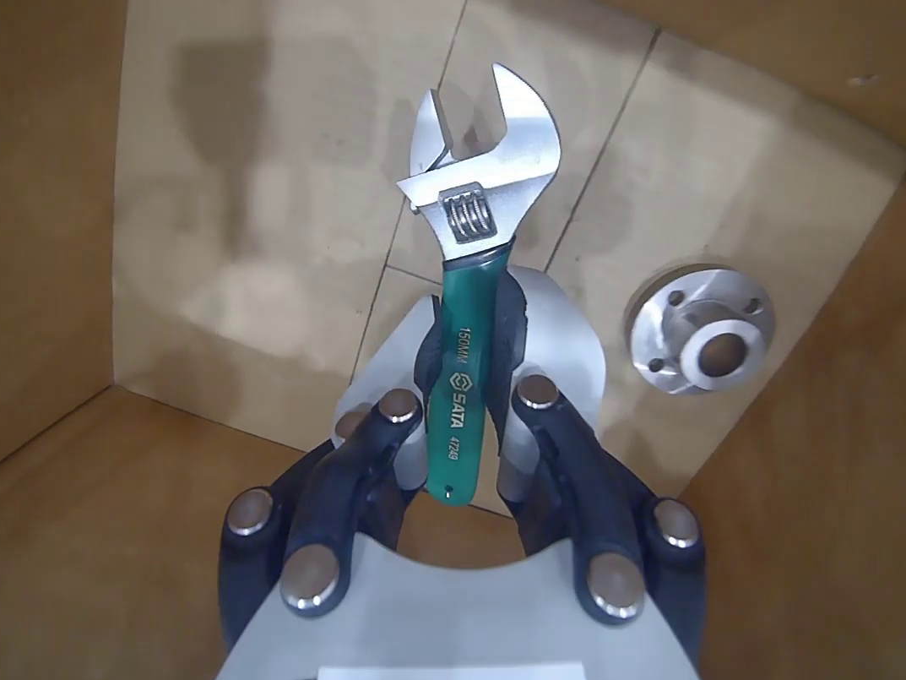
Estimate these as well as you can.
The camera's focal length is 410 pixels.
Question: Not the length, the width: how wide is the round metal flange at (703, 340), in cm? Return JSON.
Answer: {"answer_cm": 5.9}

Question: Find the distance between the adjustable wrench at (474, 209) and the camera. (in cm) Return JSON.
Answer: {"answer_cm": 11.3}

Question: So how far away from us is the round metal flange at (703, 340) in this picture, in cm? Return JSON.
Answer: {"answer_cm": 15.0}

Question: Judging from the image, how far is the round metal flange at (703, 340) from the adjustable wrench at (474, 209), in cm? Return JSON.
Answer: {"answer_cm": 10.3}

